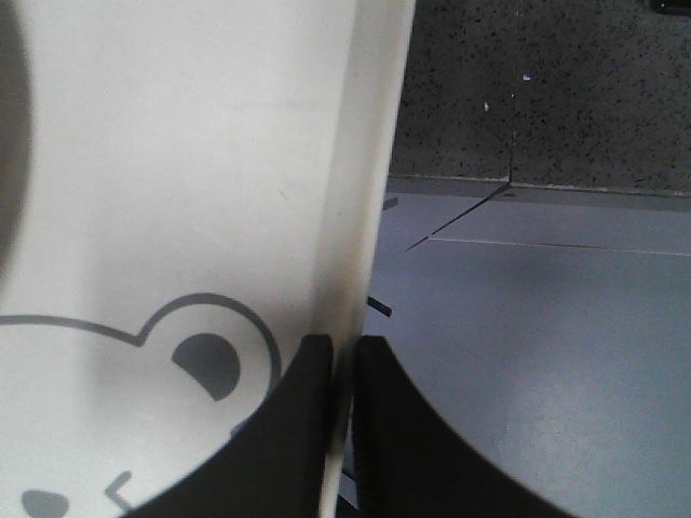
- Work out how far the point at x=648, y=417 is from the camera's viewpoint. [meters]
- The point at x=648, y=417 sits about 0.965 m away.
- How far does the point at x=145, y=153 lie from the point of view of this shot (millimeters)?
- About 143 mm from the camera.
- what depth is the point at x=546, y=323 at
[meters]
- Approximately 0.974 m.
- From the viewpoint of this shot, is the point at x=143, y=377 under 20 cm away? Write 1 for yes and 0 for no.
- 1
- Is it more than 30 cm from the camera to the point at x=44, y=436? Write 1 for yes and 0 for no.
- 0
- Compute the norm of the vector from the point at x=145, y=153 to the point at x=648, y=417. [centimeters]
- My estimate is 106.8 cm.
